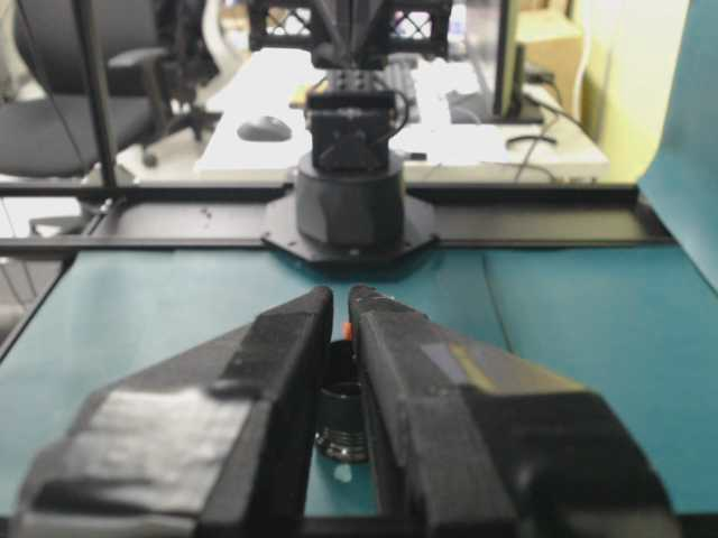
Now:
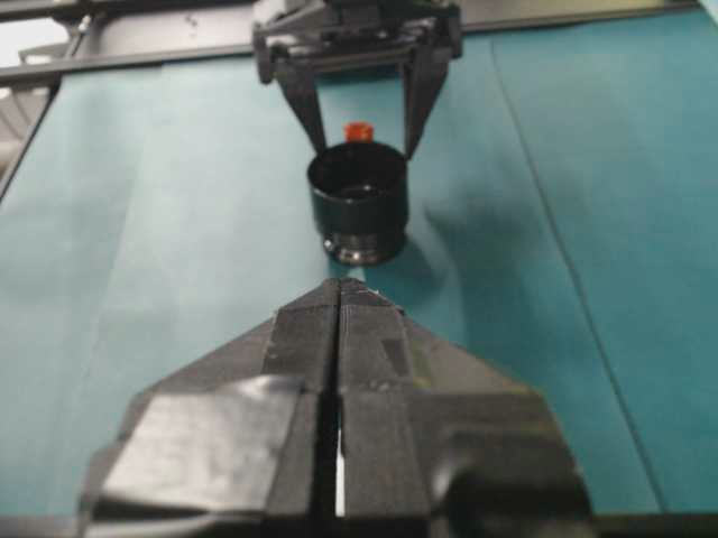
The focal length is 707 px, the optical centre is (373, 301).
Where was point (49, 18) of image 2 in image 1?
[74, 197]
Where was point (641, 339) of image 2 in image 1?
out of view
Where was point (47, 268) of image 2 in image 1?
[36, 434]
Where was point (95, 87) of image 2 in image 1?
[109, 265]
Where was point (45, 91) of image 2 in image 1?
[58, 264]
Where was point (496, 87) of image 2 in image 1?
[487, 299]
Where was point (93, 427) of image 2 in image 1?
out of view
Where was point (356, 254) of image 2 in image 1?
[344, 450]
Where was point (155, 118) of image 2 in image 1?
[162, 298]
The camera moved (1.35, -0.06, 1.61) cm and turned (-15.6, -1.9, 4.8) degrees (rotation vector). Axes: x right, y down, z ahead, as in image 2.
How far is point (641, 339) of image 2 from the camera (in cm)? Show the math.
Same point in image 1: out of view, so can't triangulate
Estimated depth ≈ 44.9 cm
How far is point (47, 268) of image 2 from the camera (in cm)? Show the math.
Same point in image 1: (36, 434)
Lens distortion: small
Corrected for the turn = (36, 434) rotated by (15.6, 1.9, -4.8) degrees = (74, 265)
Parallax in x = 74 − 47 = 27 px
Pixels from centre = 74 − 373 = -299 px
Depth = (focal length × move right − pixels from centre × move ahead) ÷ parallax = (707 × 1.35 − (-299) × 1.61) ÷ 27 = (954.45 − (-481.39)) ÷ 27 = 1435.84 ÷ 27 = 53.2 cm
